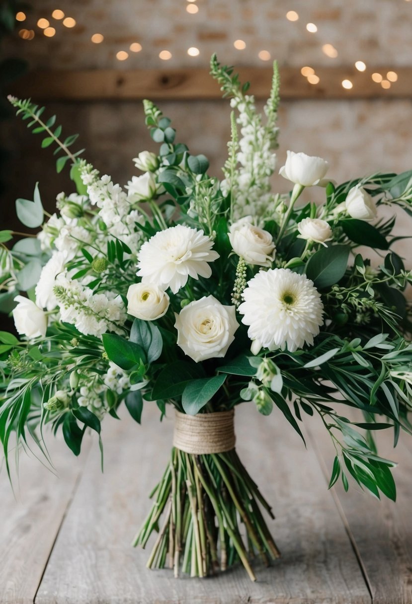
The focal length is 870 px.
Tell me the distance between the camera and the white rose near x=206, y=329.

33.3 in

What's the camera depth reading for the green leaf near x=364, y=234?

36.7 in

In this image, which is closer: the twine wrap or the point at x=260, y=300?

the point at x=260, y=300

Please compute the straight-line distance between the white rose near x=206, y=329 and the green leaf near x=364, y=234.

8.4 in

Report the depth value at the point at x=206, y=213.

35.3 in

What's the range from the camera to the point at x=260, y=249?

33.6 in

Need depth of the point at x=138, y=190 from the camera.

37.6 in

